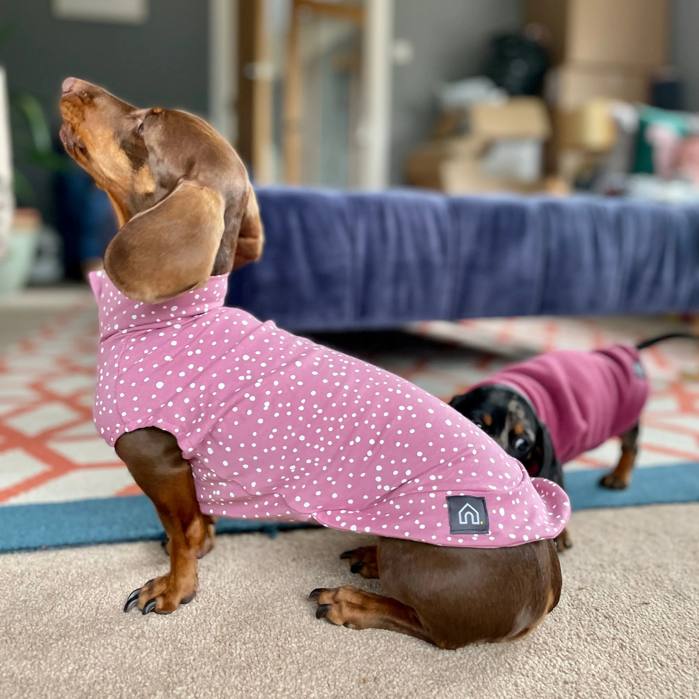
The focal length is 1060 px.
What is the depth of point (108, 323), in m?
0.71
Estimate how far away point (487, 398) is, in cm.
81.0
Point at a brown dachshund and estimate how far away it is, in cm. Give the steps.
Location: (220, 237)
Edge pixels: (65, 82), (442, 644)
Span in the image = √((442 - 65)² + (644 - 82)²) = 677 px
Real span ≈ 43.6 cm
Depth = focal length · real span / span in the image = 1060 · 43.6 / 677 = 68.3 cm
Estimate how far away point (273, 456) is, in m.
0.68
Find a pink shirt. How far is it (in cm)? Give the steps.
Location: (307, 429)
Edge pixels: (100, 342), (558, 530)
Span in the image = √((558 - 100)² + (530 - 342)²) = 495 px
Real span ≈ 31.6 cm
Depth = focal length · real span / span in the image = 1060 · 31.6 / 495 = 67.7 cm
